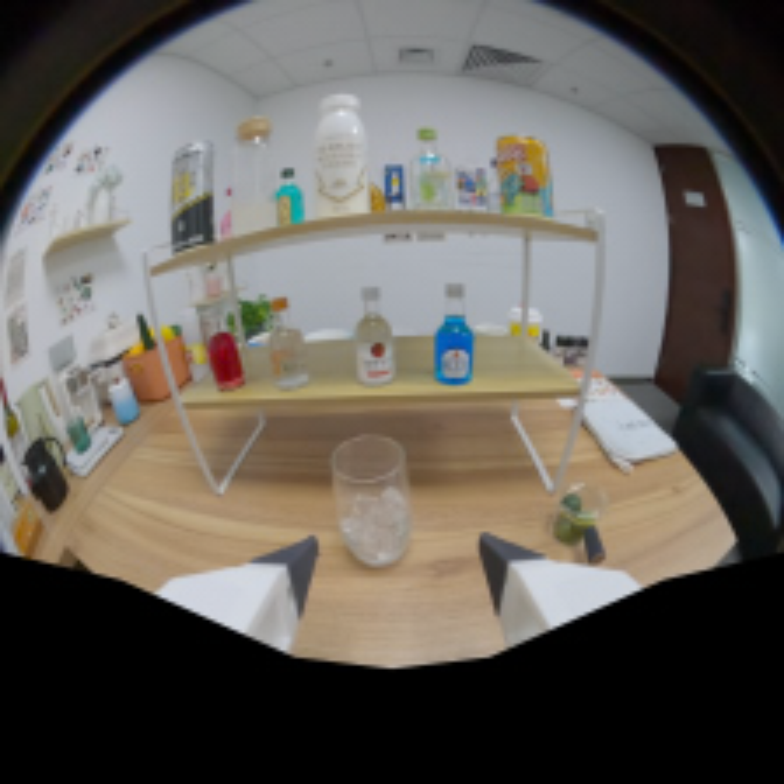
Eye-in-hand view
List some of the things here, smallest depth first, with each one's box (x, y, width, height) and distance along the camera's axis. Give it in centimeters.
white bottle: [315, 94, 56, 123]; 21.7 cm
clear liquor bottle: [410, 130, 42, 80]; 21.9 cm
black and silver can: [172, 140, 42, 112]; 23.2 cm
small teal bottle: [434, 284, 38, 101]; 28.8 cm
clear glass cup: [553, 483, 56, 63]; 28.8 cm
clear liquor bottle: [270, 298, 38, 90]; 29.5 cm
clear glass cup: [332, 434, 78, 133]; 29.6 cm
clear liquor bottle: [354, 287, 42, 98]; 30.0 cm
red bottle: [203, 312, 42, 80]; 31.1 cm
small teal bottle: [276, 168, 28, 60]; 31.7 cm
two-tier wooden shelf: [144, 210, 462, 284]; 34.2 cm

